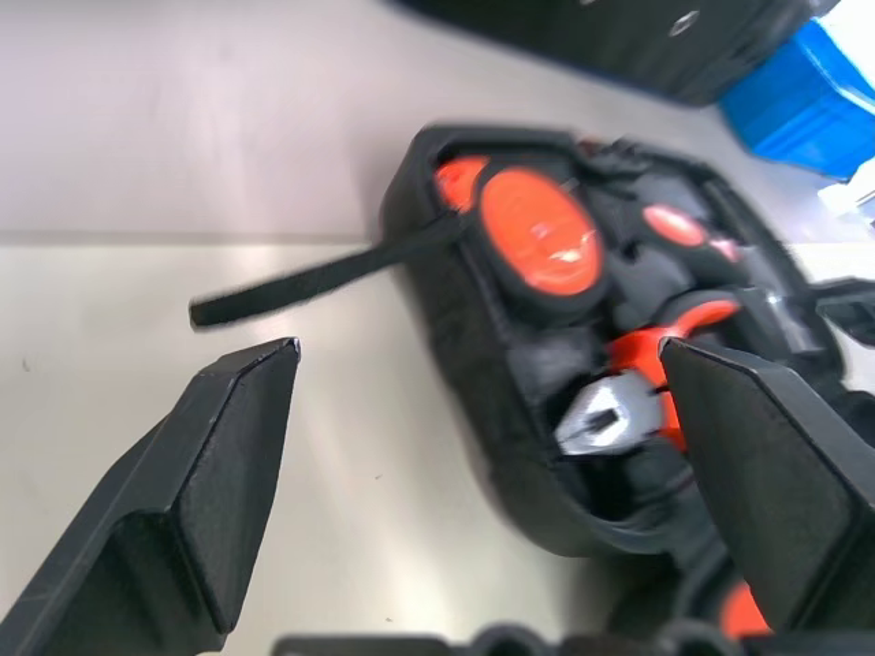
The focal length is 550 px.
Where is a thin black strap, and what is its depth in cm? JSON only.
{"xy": [321, 278], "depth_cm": 13.1}
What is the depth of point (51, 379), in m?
0.11
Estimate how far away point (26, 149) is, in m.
0.13
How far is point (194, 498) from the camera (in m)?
0.06
